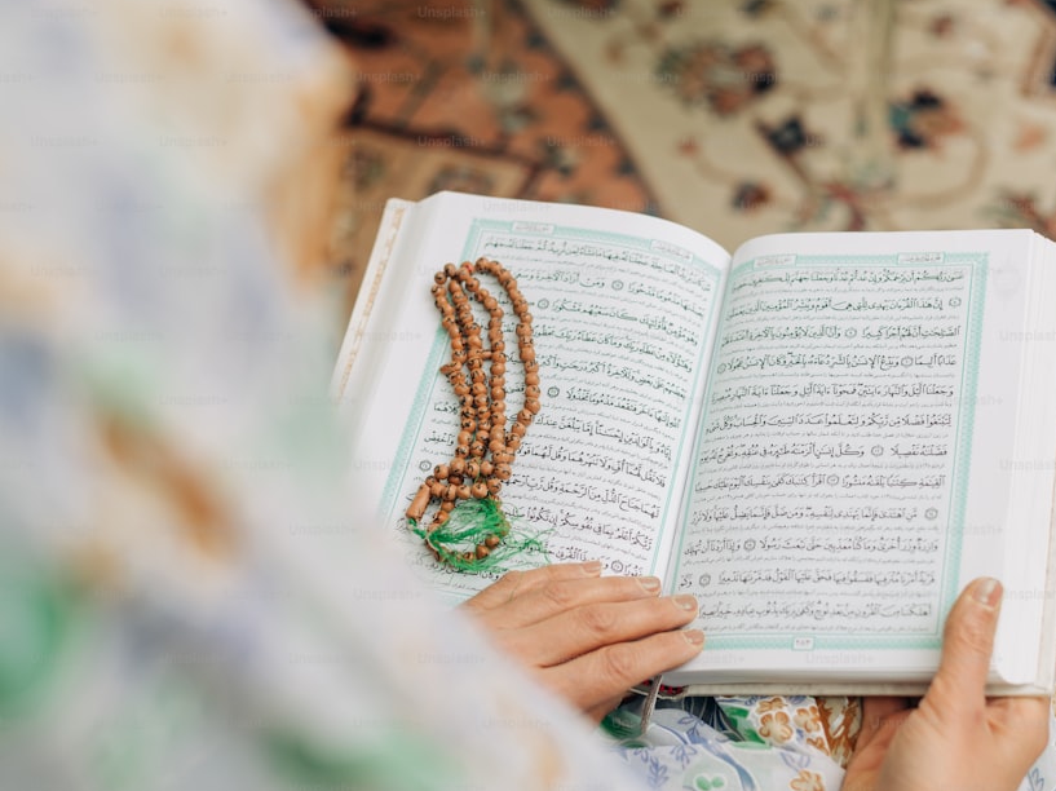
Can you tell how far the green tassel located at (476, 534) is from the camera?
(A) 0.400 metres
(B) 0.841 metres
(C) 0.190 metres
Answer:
(B) 0.841 metres
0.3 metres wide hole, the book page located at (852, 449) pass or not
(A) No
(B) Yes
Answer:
(B) Yes
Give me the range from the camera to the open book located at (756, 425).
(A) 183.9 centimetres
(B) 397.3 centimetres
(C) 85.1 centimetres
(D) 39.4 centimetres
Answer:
(C) 85.1 centimetres
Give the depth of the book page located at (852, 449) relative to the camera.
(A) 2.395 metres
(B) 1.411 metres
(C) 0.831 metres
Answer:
(C) 0.831 metres
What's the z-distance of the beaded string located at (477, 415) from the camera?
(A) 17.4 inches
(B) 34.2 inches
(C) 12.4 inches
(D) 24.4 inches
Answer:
(B) 34.2 inches
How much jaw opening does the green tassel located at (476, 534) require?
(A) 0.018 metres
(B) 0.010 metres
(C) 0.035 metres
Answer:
(C) 0.035 metres
